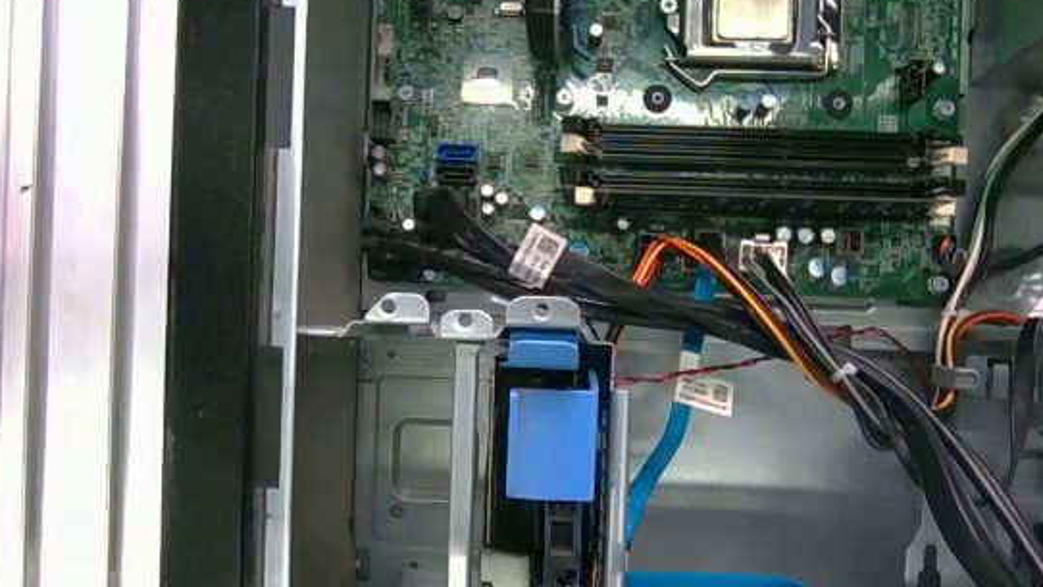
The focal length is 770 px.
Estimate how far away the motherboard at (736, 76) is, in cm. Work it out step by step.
True size ≈ 24.7 cm
Edge pixels: (374, 67), (959, 83)
Size in the image = sqrt((959 - 374)^2 + (83 - 67)^2) = 585 px
Distance = focal length * true size / size in the image = 770 * 24.7 / 585 = 32.5 cm
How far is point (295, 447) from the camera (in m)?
0.176
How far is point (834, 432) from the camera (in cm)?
33.7
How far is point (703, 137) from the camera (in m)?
0.314
